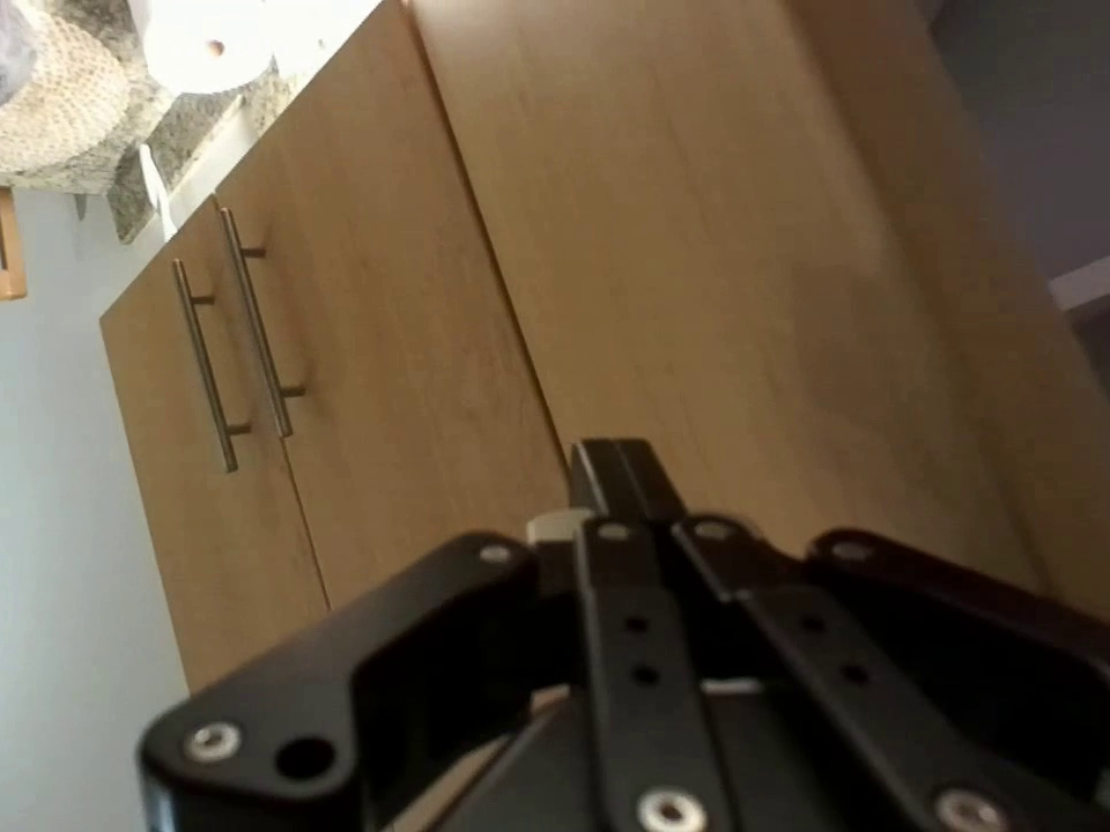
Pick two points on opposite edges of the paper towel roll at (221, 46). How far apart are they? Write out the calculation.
Real size ≈ 14.8 cm
Edge pixels: (142, 46), (269, 46)
Size in pixels = 269 − 142 = 127 px
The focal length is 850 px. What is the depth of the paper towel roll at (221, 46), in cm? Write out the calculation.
Distance = focal length × real size ÷ size in pixels = 850 × 14.8 ÷ 127 = 99.1 cm
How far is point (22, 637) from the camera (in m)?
2.017
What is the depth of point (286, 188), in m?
0.684
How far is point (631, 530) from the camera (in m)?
0.129
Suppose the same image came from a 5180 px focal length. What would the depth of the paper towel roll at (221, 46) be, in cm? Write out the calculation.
Distance = focal length × real size ÷ size in pixels = 5180 × 14.8 ÷ 127 = 603.7 cm
